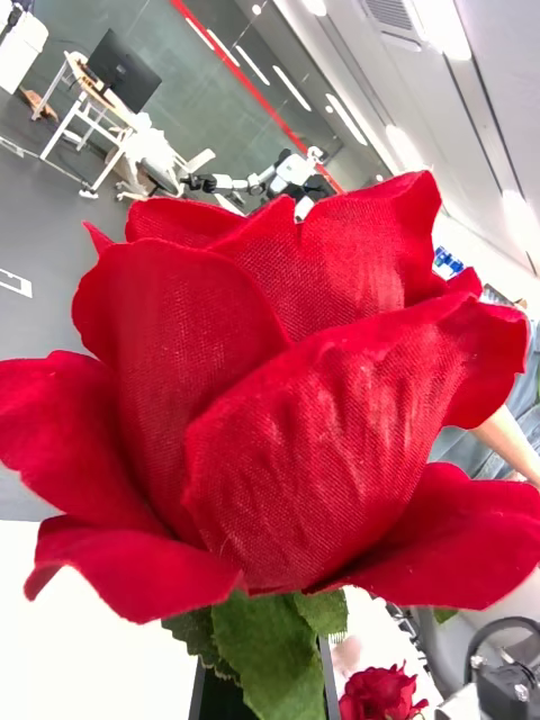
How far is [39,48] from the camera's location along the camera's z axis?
4.08 metres

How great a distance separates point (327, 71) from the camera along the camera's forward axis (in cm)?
478.4

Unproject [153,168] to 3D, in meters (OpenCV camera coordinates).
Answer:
(-1.166, -1.970, 4.493)

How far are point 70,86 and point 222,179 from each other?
275.6cm

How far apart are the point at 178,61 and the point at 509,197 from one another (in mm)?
3550

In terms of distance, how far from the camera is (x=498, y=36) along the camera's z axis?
2.81m

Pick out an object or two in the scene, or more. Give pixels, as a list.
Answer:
- sharp rose (281, 394)

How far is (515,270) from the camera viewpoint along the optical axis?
5055 mm

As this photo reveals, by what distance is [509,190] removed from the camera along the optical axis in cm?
419.8

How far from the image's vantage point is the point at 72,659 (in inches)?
17.59

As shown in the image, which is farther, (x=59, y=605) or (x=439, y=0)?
(x=439, y=0)

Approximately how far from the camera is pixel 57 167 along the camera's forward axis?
394.9cm

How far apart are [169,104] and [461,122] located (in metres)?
2.88

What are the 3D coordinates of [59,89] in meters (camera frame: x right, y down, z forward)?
(-2.061, -2.684, 4.313)

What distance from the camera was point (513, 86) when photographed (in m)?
3.04

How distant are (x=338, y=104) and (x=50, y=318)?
170.51 inches

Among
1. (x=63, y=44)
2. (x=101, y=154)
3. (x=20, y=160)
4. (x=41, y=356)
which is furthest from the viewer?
(x=101, y=154)

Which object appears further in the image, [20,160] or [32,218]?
[20,160]
